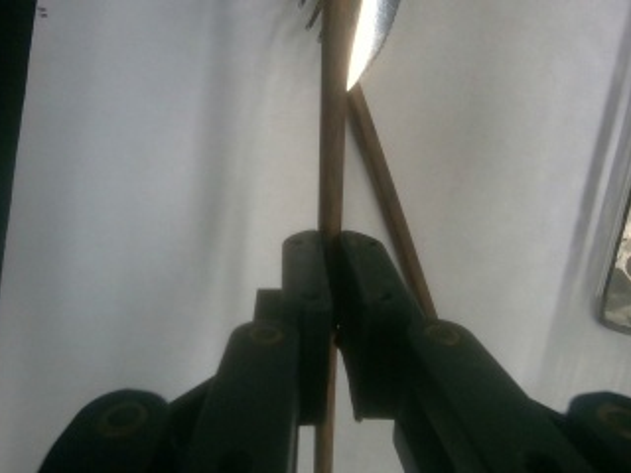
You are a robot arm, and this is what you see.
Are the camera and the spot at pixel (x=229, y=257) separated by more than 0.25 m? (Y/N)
N
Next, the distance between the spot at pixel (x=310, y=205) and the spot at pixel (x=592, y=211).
~0.137 m
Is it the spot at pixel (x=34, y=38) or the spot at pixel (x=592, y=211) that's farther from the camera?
The spot at pixel (x=592, y=211)
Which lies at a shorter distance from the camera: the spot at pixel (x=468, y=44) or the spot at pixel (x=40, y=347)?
The spot at pixel (x=40, y=347)
